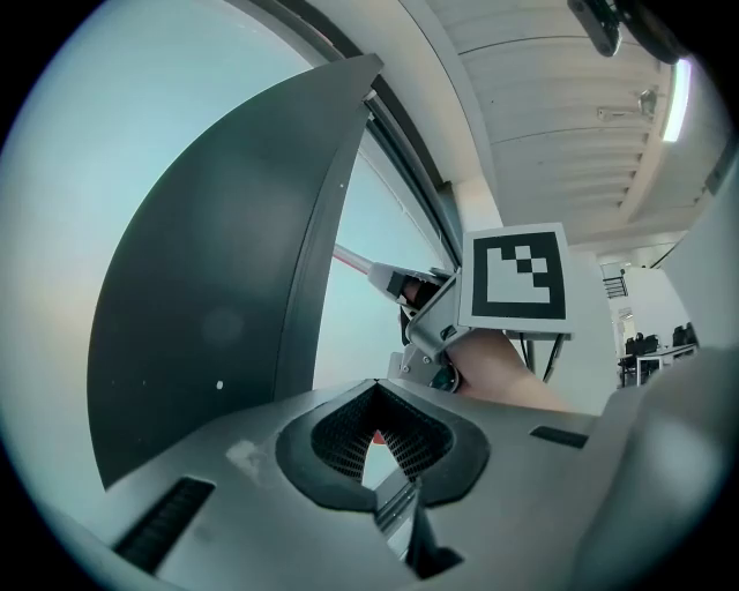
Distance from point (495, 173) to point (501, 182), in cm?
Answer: Straight line: 14.7 centimeters.
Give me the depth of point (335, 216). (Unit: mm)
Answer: About 155 millimeters.
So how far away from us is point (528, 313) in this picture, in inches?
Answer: Maybe 2.9 inches.
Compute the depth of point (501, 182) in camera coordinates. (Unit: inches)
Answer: Its depth is about 49.6 inches.
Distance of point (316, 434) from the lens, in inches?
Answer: Its depth is about 2.0 inches.
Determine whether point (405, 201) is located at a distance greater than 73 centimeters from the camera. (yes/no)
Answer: no
